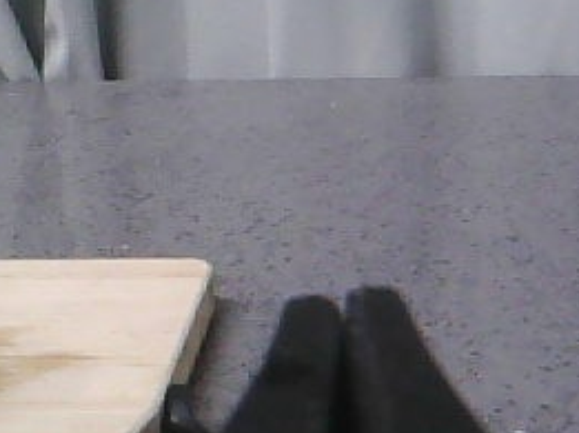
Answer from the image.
Input: Pixel (x=58, y=243): more than 0.3 m from the lens or not?
[A] Yes
[B] No
Output: A
Input: Which one is less deep in the scene, pixel (x=247, y=72) or pixel (x=56, y=363)?
[A] pixel (x=56, y=363)
[B] pixel (x=247, y=72)
Output: A
Input: Compute the depth of pixel (x=324, y=72) in camera coordinates.
[A] 0.103 m
[B] 0.718 m
[C] 0.197 m
[D] 0.376 m
Output: B
Input: Depth ordering question: pixel (x=329, y=323) in front of pixel (x=100, y=61) relative to the camera?
[A] No
[B] Yes
Output: B
Input: Give me the depth of pixel (x=316, y=343).
[A] 0.341 m
[B] 0.056 m
[C] 0.102 m
[D] 0.187 m
Output: C
